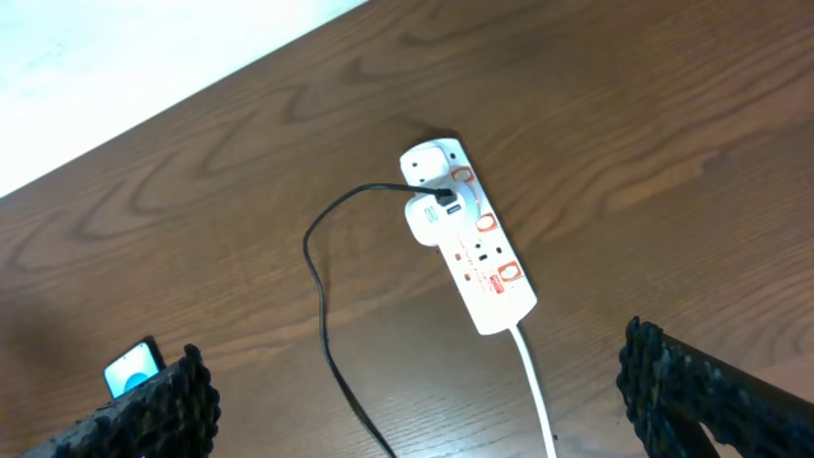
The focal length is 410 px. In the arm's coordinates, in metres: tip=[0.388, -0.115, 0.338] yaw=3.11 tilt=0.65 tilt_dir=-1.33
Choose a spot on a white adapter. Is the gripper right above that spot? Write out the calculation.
White adapter: pixel (431, 222)
Spot straight below the gripper: (470, 322)
Gap right in the picture ≈ -0.032 m
Gap up in the picture ≈ 0.095 m
Picture right, in the arm's axes = (cos(yaw), sin(yaw)) = (cos(3.11), sin(3.11)) = (-1.000, 0.032)
Picture up, in the arm's axes = (-sin(yaw), cos(yaw)) = (-0.032, -1.000)
Move = gap right × picture right + gap up × picture up = -0.032 × (-1.000, 0.032) + 0.095 × (-0.032, -1.000) = (0.029, -0.096) m
New position = tip + move = (0.388, -0.115) + (0.029, -0.096) = (0.417, -0.211) m
Length of the move = √(0.029² + (-0.096)²) = 0.100 m
Lined up (within 0.02 m)? 0.100 ≥ 0.02, so no
